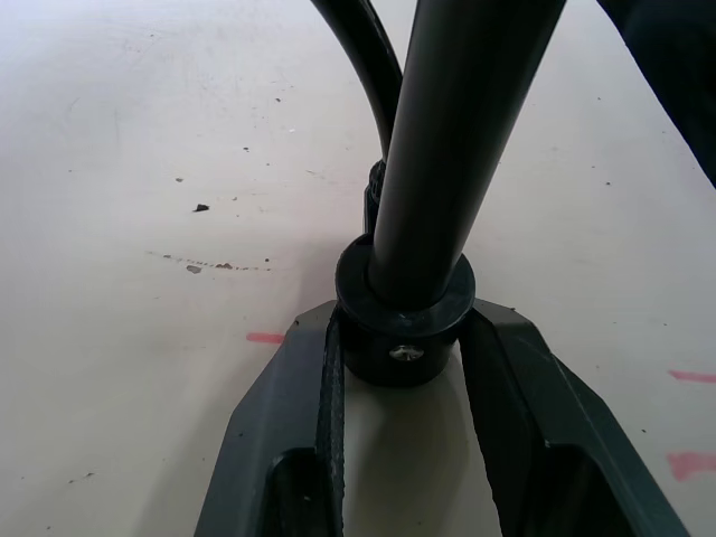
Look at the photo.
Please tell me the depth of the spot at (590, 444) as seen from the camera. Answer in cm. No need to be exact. The spot at (590, 444) sits about 6 cm away.
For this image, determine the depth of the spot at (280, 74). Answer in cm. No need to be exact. Close to 18 cm.
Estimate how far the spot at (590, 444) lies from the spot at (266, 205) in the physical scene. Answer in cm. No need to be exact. I get 10 cm.
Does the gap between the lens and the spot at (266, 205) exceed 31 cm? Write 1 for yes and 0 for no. 0
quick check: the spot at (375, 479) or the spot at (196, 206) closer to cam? I'd say the spot at (375, 479).
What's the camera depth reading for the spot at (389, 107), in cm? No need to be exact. Roughly 8 cm from the viewpoint.
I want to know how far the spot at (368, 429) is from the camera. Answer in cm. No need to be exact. I'd say 9 cm.
